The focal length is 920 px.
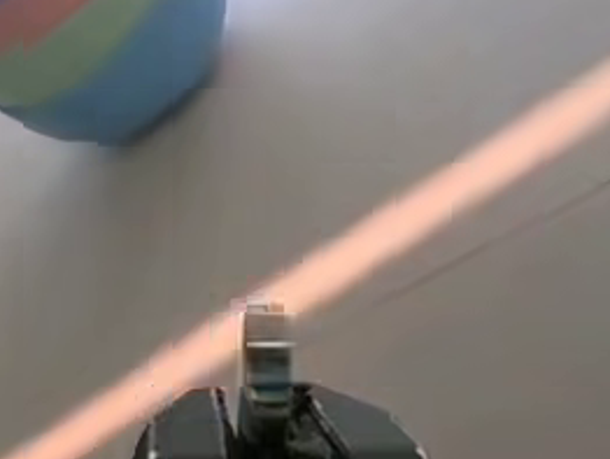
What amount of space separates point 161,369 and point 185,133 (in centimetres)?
12.1

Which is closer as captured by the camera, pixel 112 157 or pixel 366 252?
pixel 366 252

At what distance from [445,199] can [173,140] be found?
0.506 feet

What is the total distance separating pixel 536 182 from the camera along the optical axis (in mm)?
276

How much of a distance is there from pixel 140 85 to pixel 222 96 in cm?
3.6

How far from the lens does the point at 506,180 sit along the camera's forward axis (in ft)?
0.928

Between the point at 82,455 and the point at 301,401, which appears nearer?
the point at 301,401

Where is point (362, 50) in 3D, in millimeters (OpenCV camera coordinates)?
(20, -67, 364)

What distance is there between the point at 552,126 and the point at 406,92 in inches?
2.51

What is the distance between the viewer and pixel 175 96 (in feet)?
1.330

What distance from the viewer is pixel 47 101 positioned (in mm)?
391

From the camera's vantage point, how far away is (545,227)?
0.869ft

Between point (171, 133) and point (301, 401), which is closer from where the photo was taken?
point (301, 401)

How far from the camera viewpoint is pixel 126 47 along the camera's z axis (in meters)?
0.378

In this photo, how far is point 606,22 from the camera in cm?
29.7

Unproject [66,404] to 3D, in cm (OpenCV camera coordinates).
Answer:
(-9.3, 6.8, 34.4)

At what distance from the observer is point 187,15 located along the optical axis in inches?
15.17

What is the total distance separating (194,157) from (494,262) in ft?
0.535

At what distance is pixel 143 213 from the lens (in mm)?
388

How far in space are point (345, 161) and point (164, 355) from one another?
0.094 metres

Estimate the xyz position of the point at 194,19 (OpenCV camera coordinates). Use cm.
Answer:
(-4.7, -8.6, 38.8)

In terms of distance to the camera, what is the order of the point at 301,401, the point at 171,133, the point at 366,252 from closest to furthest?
the point at 301,401 < the point at 366,252 < the point at 171,133

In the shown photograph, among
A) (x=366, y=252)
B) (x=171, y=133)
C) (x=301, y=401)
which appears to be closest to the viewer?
(x=301, y=401)
